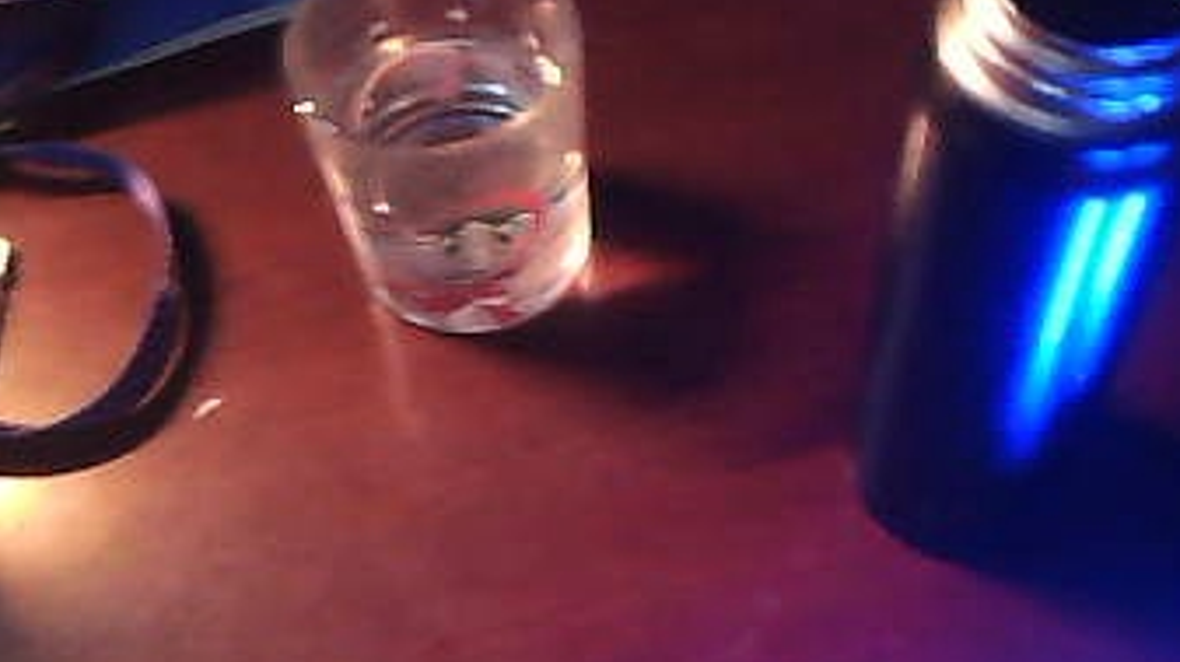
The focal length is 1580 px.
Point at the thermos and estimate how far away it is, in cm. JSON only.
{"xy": [1059, 215], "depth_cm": 31.9}
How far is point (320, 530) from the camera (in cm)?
46.3
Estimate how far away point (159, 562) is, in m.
0.458
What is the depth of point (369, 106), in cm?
45.1
